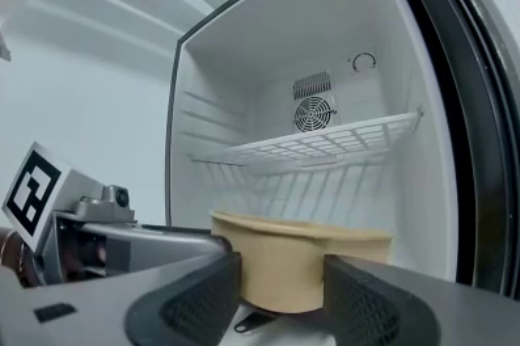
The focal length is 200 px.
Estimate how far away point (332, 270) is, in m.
0.098
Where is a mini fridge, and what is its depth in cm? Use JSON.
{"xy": [390, 83], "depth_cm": 30.6}
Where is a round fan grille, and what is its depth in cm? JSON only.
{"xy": [315, 113], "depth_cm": 41.1}
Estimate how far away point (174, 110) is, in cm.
33.2
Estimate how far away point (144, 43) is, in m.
0.791
